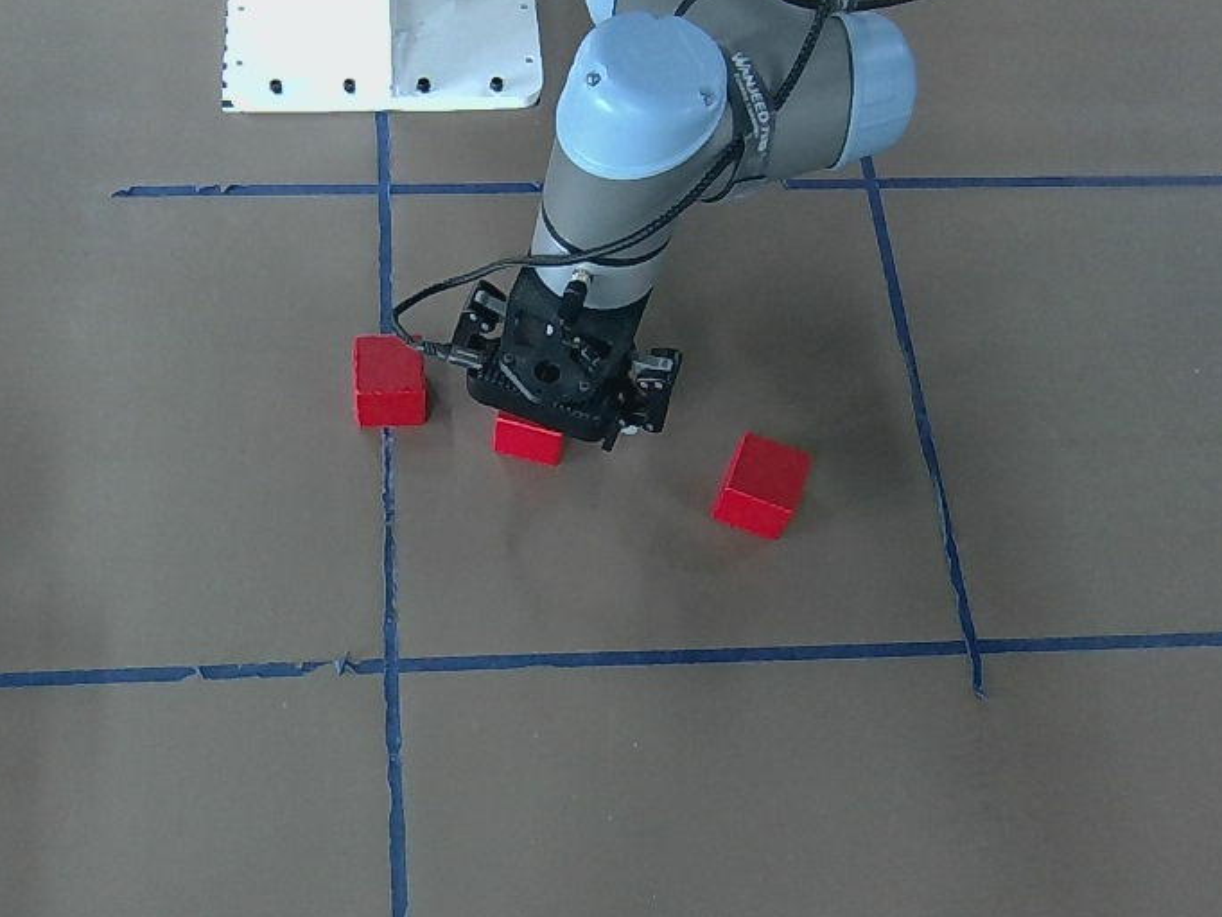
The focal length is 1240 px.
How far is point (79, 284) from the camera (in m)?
0.95
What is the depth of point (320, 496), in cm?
88.4
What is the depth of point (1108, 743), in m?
0.84
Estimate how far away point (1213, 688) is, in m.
0.85
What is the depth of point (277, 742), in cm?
81.0
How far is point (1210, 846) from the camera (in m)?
0.81
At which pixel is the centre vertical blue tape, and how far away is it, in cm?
(401, 898), 77.6 cm
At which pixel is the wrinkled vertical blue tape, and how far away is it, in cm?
(883, 248), 99.7 cm
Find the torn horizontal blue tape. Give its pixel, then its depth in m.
(60, 677), 0.820 m
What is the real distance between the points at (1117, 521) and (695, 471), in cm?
31.0
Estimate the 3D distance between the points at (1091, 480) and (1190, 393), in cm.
12.2
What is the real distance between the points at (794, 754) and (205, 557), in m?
0.42
